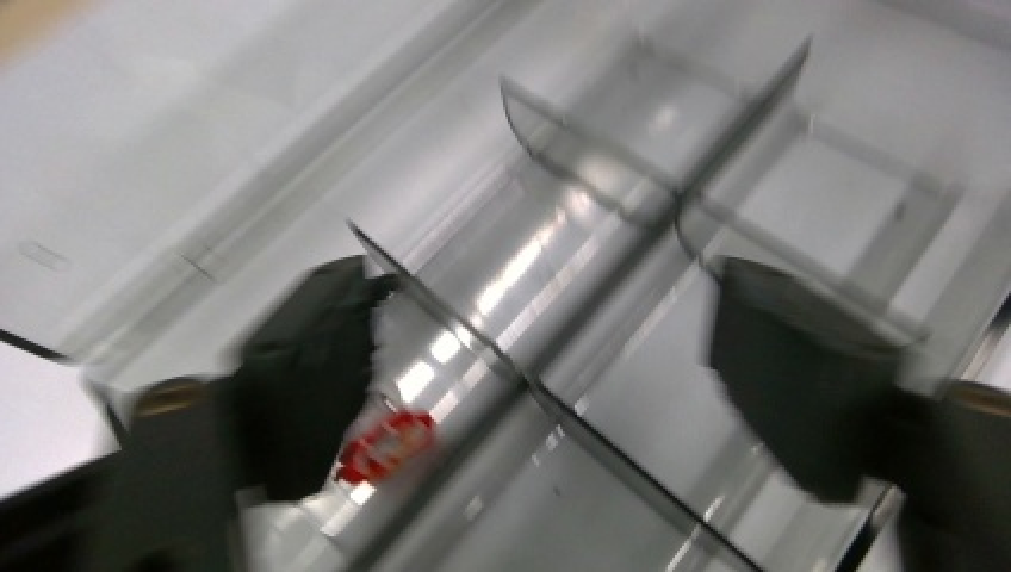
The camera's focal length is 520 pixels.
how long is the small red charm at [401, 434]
26 mm
